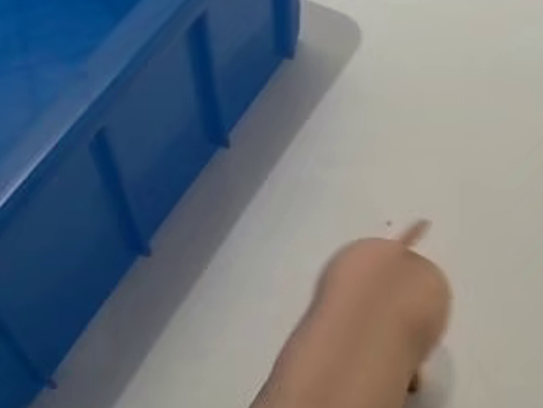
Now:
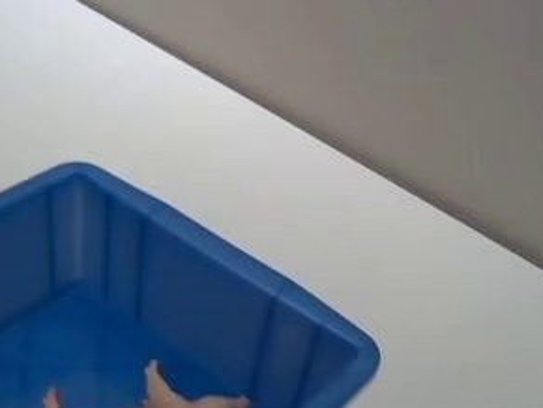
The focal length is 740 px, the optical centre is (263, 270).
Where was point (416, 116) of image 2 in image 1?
out of view
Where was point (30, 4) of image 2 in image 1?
out of view
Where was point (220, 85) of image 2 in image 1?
out of view
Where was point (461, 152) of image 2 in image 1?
out of view
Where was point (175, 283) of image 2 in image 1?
out of view
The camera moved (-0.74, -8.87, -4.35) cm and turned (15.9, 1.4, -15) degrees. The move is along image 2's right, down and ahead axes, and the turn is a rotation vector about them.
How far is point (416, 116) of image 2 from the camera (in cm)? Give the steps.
Match in image 1: out of view, so can't triangulate
Depth by eye ≈ 50.1 cm
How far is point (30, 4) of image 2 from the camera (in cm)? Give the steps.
Match in image 1: out of view, so can't triangulate
Depth by eye ≈ 62.4 cm
